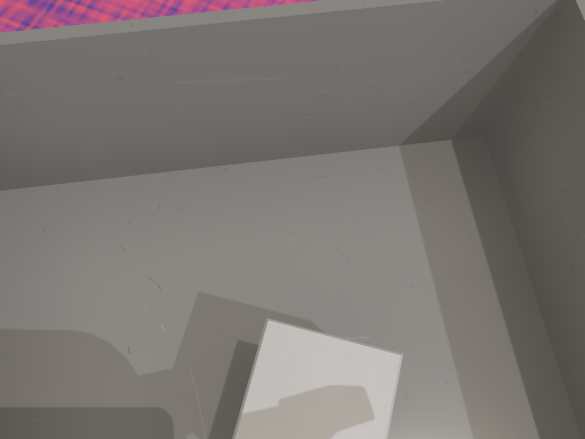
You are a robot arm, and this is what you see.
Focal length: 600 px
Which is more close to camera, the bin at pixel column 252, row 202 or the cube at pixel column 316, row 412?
The cube
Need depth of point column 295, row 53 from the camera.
17.5 cm
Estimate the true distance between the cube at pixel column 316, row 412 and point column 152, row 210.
10.0 cm
